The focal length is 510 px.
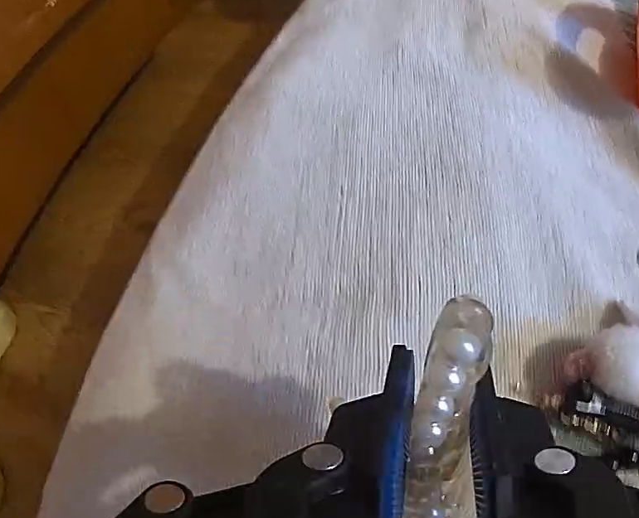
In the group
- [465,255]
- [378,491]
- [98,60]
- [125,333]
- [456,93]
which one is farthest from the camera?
[98,60]

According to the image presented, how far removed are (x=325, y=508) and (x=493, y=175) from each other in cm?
20.3

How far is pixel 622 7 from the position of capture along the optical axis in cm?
32.3

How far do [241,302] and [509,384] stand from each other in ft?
0.395

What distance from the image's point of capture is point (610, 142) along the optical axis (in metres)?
0.247

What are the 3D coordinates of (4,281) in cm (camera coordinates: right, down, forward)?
(-59.8, 4.8, 83.1)

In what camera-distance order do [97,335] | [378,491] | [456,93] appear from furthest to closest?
1. [97,335]
2. [456,93]
3. [378,491]

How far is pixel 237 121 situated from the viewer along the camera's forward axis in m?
0.320

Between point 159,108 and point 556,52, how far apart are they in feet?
2.961

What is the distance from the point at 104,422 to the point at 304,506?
17.9 cm

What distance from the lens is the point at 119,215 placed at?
874mm

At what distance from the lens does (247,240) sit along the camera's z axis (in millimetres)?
252

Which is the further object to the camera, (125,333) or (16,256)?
(16,256)

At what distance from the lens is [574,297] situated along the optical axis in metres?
0.200

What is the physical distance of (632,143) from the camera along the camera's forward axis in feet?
0.790

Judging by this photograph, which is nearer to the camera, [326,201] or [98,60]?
[326,201]

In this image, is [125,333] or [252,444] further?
[125,333]

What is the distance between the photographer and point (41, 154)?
0.764 m

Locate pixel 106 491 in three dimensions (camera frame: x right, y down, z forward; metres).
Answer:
(-0.097, 0.099, 0.193)

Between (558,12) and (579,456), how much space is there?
1.149 ft

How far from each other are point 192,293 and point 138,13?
86.3 centimetres

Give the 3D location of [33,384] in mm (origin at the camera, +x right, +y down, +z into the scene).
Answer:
(-472, 202, 722)

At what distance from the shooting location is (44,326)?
30.56 inches
